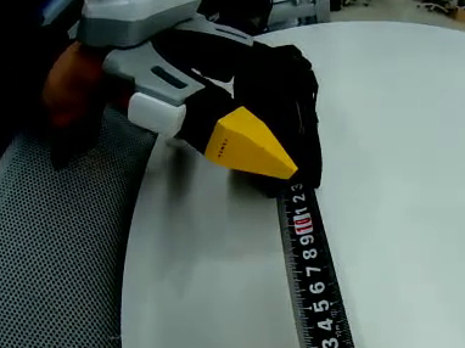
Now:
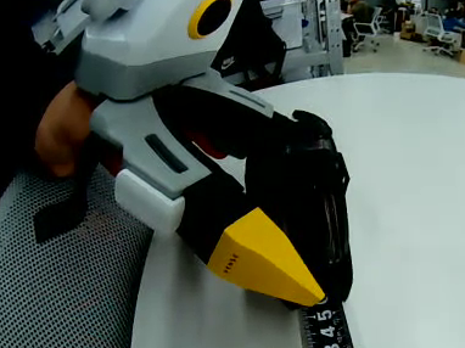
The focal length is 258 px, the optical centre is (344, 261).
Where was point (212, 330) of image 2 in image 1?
[200, 232]
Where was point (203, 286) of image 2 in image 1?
[194, 198]
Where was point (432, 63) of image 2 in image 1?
[426, 19]
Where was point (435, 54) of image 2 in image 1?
[429, 10]
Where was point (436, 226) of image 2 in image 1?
[406, 141]
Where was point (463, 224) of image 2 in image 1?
[432, 141]
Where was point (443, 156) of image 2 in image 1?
[418, 88]
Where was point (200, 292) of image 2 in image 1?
[190, 203]
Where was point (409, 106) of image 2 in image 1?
[390, 48]
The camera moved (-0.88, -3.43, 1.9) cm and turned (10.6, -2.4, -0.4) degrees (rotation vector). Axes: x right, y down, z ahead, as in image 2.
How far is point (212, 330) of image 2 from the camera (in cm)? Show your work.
Match in image 1: (200, 232)
Lens distortion: too large to triangulate
Depth ≈ 14.5 cm
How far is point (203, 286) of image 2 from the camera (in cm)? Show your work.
Match in image 1: (194, 198)
Lens distortion: too large to triangulate
Depth ≈ 16.1 cm
